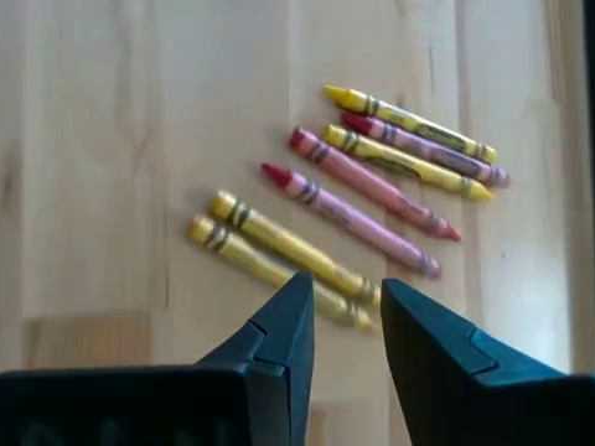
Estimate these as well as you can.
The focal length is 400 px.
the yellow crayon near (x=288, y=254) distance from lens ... 0.159 metres.
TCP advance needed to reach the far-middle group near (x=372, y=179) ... 0.070 metres.
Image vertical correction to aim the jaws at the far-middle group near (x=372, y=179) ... Up.
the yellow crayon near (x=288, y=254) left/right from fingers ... Left: 0.023 metres.
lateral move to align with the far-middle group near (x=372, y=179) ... Right: 0.012 metres.
